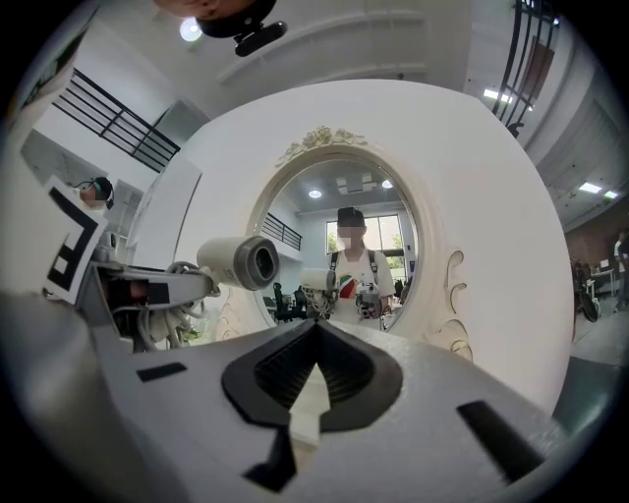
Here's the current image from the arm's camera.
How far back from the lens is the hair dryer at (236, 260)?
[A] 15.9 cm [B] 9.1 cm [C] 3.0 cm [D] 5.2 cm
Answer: [A]
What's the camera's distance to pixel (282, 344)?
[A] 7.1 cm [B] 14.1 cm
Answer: [A]
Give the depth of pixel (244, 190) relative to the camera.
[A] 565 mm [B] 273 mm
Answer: [A]
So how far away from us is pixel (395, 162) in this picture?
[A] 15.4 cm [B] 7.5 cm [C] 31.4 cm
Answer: [C]
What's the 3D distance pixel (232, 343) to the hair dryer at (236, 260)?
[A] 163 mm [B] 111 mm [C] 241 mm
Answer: [B]
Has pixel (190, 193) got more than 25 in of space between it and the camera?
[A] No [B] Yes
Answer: [B]
